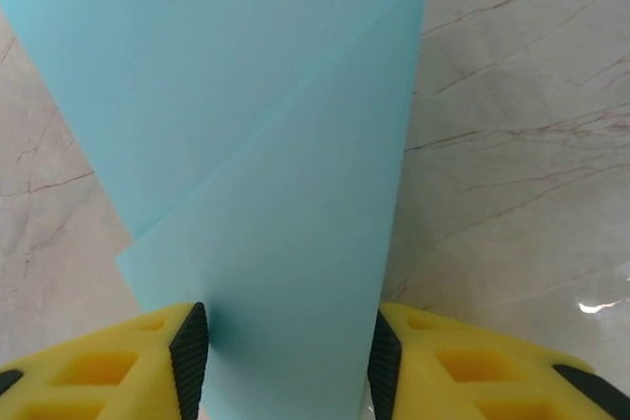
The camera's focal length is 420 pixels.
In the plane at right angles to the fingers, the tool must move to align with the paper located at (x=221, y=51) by 1.5 centimeters left and 5.3 centimeters up.
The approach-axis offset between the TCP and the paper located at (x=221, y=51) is 3.4 centimeters.
